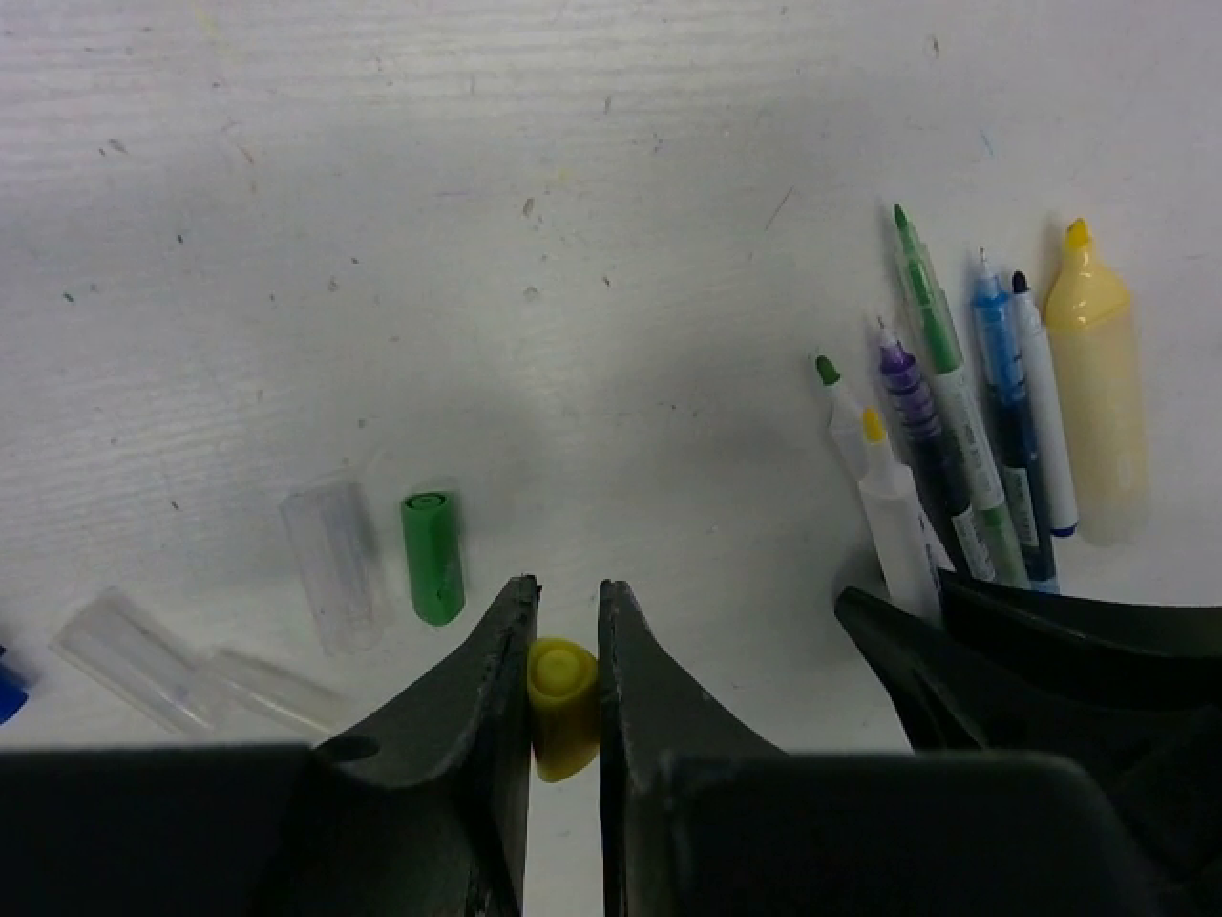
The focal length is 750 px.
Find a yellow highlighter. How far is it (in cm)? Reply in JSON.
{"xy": [1089, 314], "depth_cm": 19.9}
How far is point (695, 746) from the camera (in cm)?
7.0
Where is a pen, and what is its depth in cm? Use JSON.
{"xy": [990, 304], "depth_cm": 19.4}
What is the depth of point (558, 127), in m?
0.16
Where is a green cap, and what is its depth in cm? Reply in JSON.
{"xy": [430, 514], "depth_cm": 17.3}
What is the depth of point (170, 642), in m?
0.17
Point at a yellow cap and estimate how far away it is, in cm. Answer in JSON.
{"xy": [562, 673], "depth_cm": 11.8}
